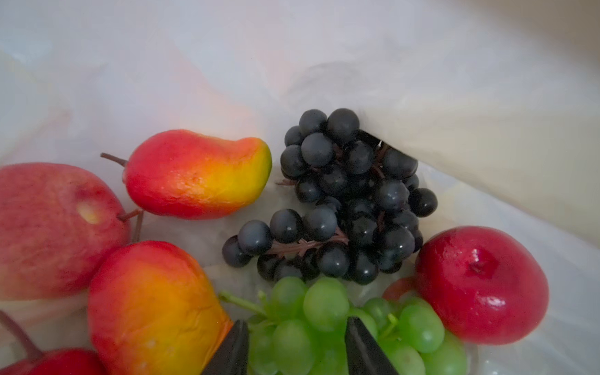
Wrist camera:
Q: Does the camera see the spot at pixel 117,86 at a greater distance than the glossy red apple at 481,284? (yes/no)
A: yes
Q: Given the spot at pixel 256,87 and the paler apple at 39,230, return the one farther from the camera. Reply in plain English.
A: Checking the spot at pixel 256,87 against the paler apple at 39,230, the farther from the camera turns out to be the spot at pixel 256,87.
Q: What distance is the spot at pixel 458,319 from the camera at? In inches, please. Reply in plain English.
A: In camera coordinates, the spot at pixel 458,319 has a depth of 4.5 in.
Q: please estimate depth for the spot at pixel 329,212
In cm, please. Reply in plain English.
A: The depth of the spot at pixel 329,212 is 12.1 cm.
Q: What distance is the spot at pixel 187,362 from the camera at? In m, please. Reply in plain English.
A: The distance from the camera to the spot at pixel 187,362 is 0.088 m.
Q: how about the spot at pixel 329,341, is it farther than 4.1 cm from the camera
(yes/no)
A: yes
